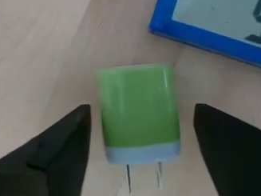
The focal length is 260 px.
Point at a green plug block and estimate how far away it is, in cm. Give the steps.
Position in the image: (135, 104)
Endpoints: (102, 132), (179, 123)
Apparent span = √((179 - 102)² + (132 - 123)²) = 78 px
Actual span ≈ 2.8 cm
Distance from the camera = focal length × actual span / apparent span = 260 × 2.8 / 78 = 9.3 cm
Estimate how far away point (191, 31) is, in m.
0.102
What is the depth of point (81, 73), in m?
0.118
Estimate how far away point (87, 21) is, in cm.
11.6
